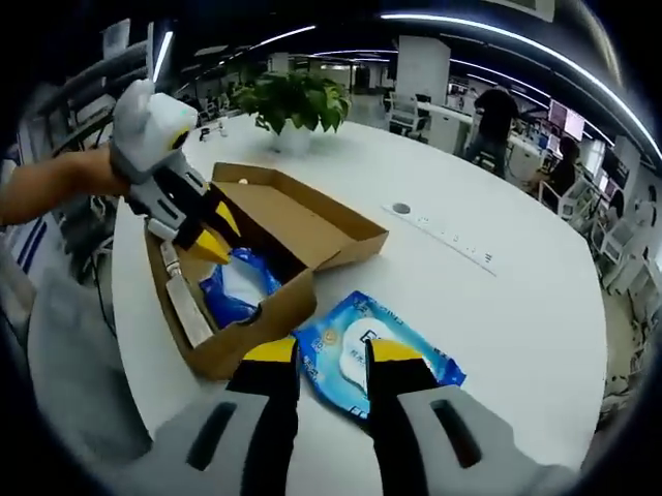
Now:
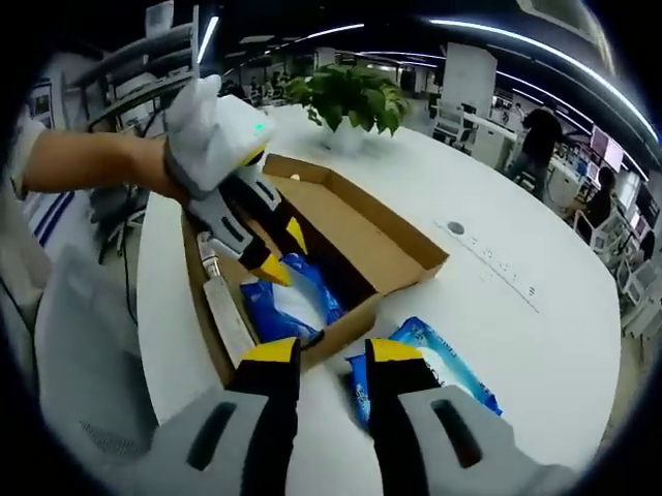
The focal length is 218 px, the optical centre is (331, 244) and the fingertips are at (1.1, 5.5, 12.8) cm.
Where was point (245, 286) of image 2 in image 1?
[203, 283]
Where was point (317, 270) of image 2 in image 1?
[261, 260]
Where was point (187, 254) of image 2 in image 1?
[151, 262]
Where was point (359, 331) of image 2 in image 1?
[297, 305]
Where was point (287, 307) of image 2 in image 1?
[236, 293]
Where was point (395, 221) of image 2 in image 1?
[327, 203]
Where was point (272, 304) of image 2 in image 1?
[222, 291]
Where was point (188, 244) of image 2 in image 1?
[152, 252]
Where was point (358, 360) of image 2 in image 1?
[304, 333]
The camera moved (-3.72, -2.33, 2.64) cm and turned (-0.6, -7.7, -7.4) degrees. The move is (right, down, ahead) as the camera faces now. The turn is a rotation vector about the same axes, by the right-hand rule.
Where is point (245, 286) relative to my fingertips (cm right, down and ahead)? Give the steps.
Same point in image 1: (203, 283)
Lens distortion: large, but it has little effect on this depth
Without the rotation = (203, 283) rotated by (0.6, 7.7, 7.4) degrees = (236, 264)
Shift in y = 264 − 286 = -22 px
Pixels from centre = 264 − 244 = 20 px
Depth = (focal length × move down − pixels from centre × move ahead) / shift = (218 × (-2.33) − 20 × 2.64) / (-22) = (-507.94 − 52.8) / (-22) = -560.74 / (-22) = 25.5 cm
Right of the camera ≈ -10.8 cm
Down from the camera ≈ 5.3 cm
From the fingertips = (right, down, depth) − fingertips = (-10.8, 5.3, 25.5) − (1.1, 5.5, 12.8) = (-11.9, -0.2, 12.7) cm
If I closed now, would that point be between the fingertips? no
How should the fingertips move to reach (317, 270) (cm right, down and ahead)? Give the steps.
Same point in image 1: (261, 260)
Lens distortion: too large to triangulate
Depth ≈ 24.6 cm
Right of the camera = (x − centre x) × depth / focal length = (317 − 331) × 24.6 / 218 = -1.6 cm
Down from the camera = (y − centre y) × depth / focal length = (270 − 244) × 24.6 / 218 = 2.9 cm
From the fingertips = (right, down, depth) − fingertips = (-1.6, 2.9, 24.6) − (1.1, 5.5, 12.8) = (-2.7, -2.6, 11.8) cm
If I closed now, would that point be between the fingertips? no
